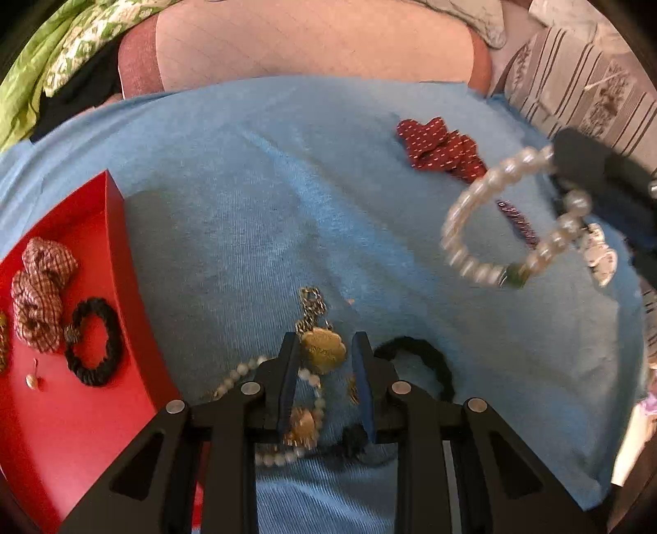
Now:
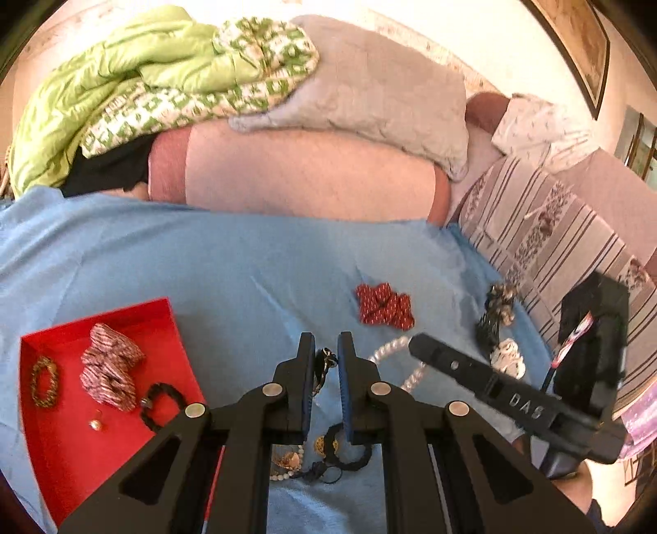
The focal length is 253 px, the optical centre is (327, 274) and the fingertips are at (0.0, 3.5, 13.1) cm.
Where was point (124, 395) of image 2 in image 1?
[39, 327]
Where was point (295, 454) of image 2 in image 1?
[307, 412]
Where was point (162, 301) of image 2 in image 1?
[99, 178]
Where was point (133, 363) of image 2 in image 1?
[63, 277]
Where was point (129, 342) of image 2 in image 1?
[59, 249]
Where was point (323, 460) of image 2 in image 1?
[363, 424]
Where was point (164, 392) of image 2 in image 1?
[93, 311]
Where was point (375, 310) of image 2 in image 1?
[432, 150]
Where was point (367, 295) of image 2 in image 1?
[415, 132]
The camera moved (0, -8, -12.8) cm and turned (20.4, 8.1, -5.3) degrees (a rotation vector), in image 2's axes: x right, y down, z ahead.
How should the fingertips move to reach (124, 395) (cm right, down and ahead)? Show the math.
Match in image 1: (39, 327)
Lens distortion: too large to triangulate
Depth by eye ≈ 16.4 cm
Right of the camera ≈ -19.5 cm
Down from the camera ≈ 11.6 cm
Offset = (right, down, depth) − fingertips = (-19.5, 11.6, 16.4) − (0.0, 3.5, 13.1) = (-19.5, 8.1, 3.3) cm
Between the fingers? no
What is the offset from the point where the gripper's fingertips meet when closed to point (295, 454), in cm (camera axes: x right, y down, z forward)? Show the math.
Match in image 1: (307, 412)
Lens distortion: too large to triangulate
Depth by eye ≈ 20.5 cm
Right of the camera ≈ -3.1 cm
Down from the camera ≈ 17.8 cm
Offset = (right, down, depth) − fingertips = (-3.1, 17.8, 20.5) − (0.0, 3.5, 13.1) = (-3.1, 14.3, 7.4) cm
Between the fingers? no
